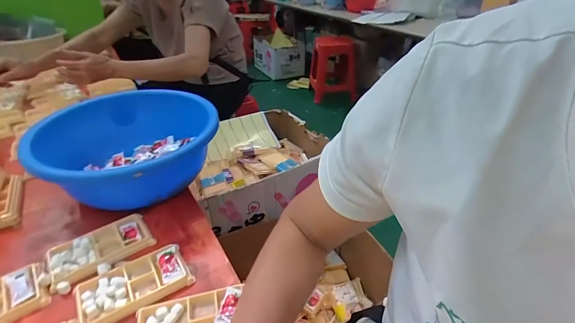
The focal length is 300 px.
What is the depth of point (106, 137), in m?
0.526
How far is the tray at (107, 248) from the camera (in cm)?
46.0
